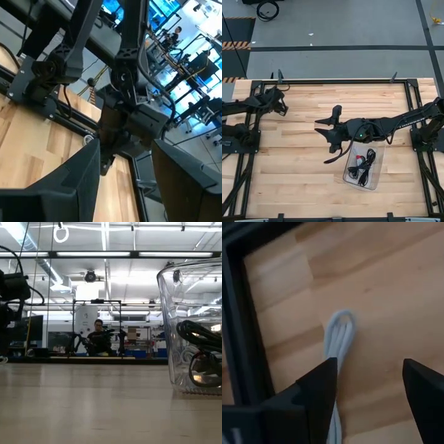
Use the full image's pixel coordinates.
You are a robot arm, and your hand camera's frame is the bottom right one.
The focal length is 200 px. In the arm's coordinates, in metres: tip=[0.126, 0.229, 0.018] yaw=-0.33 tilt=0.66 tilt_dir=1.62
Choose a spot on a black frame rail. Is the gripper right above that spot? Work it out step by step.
Black frame rail: at (230, 327)
Spot straight below the gripper: (382, 373)
Gap right in the picture ~ -0.122 m
Gap up in the picture ~ 0.039 m
Picture right, in the arm's axes = (cos(yaw), sin(yaw)) = (cos(-0.33), sin(-0.33)) = (0.946, -0.324)
Picture up, in the arm's axes = (-sin(yaw), cos(yaw)) = (0.324, 0.946)
Move = gap right * picture right + gap up * picture up = -0.122 * (0.946, -0.324) + 0.039 * (0.324, 0.946) = (-0.103, 0.076) m
Goal = tip + move = (0.126, 0.229) + (-0.103, 0.076) = (0.023, 0.305) m
Length of the move = sqrt((-0.103)**2 + 0.076**2) = 0.128 m
Lined up (within 0.02 m)? 0.128 >= 0.02, so no
